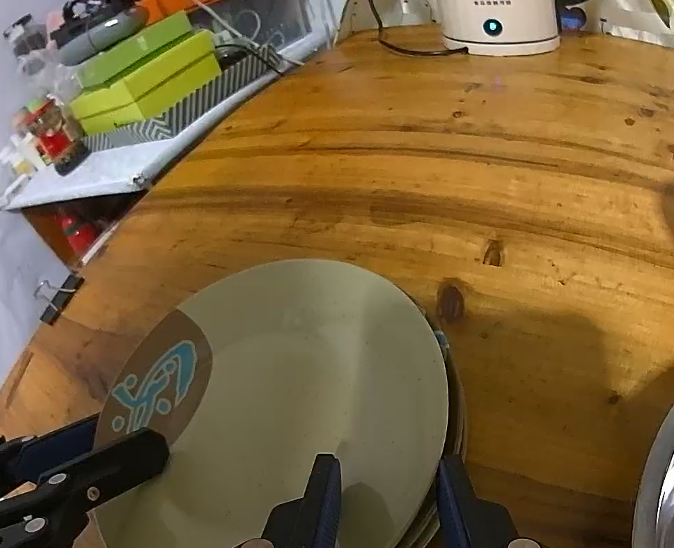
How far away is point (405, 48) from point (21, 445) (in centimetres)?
55.7

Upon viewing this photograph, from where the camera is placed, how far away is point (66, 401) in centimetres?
23.5

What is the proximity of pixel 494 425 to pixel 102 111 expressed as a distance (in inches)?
26.35

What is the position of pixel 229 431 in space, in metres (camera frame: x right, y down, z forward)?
(-0.043, 0.059, 0.154)

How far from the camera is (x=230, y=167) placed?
369mm

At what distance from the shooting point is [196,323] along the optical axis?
0.189 m

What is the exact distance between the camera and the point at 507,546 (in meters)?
0.064

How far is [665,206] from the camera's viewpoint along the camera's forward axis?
0.198 metres

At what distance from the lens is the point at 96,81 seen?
0.499 m

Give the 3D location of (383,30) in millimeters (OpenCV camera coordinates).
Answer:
(61, -397, 608)

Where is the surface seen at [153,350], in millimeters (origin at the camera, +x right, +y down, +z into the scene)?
(-86, 32, 184)

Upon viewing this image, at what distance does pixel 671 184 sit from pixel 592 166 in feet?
0.182

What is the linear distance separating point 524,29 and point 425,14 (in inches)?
10.49

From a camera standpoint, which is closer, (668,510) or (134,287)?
(668,510)

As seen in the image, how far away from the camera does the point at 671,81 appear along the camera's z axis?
0.320 meters

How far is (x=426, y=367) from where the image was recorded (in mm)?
133

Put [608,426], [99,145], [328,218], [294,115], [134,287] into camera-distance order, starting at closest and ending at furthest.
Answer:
[608,426]
[328,218]
[134,287]
[294,115]
[99,145]

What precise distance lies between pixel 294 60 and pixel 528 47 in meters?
0.375

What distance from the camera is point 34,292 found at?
94.5 cm

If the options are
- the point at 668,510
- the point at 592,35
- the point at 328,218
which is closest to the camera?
the point at 668,510

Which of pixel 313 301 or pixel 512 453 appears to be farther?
pixel 313 301

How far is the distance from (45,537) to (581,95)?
0.439 m

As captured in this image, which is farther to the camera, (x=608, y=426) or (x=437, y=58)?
(x=437, y=58)
